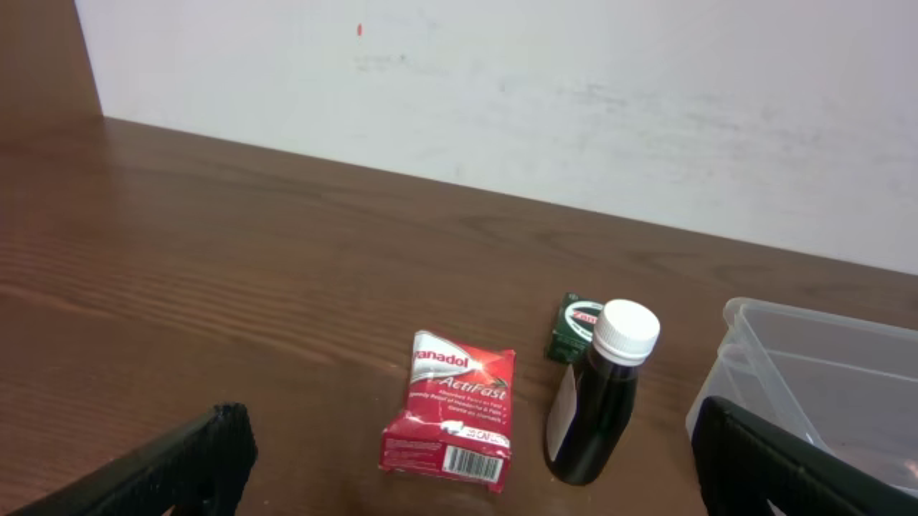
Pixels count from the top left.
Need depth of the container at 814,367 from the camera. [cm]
28.4

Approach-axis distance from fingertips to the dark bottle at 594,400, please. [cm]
11.3

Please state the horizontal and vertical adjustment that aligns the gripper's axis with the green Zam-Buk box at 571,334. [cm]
right by 8.2, down by 13.4

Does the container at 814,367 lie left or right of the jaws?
right

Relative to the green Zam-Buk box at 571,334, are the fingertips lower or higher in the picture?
lower

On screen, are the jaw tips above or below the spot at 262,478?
above

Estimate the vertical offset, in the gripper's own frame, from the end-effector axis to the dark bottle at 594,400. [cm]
down by 9.9

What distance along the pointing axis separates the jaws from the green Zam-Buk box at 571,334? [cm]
22.2

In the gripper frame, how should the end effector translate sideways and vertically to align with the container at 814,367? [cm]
right by 21.6, down by 11.3

